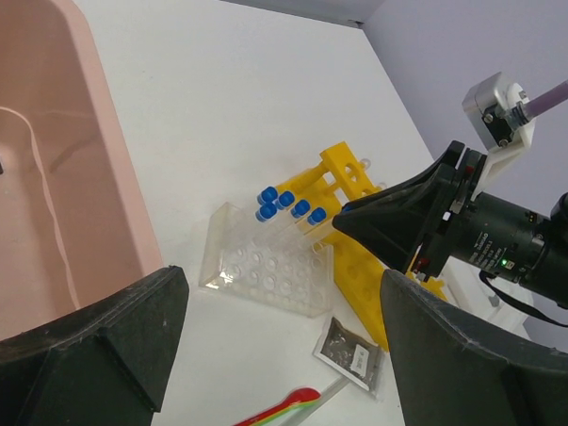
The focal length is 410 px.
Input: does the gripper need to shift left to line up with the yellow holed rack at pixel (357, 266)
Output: No
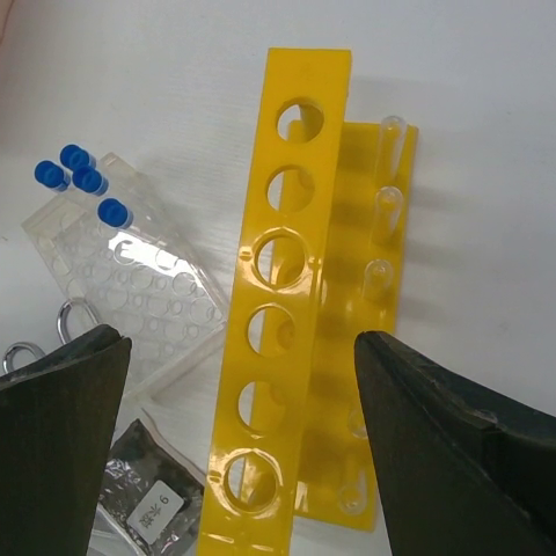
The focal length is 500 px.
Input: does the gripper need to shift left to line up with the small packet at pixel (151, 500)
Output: Yes
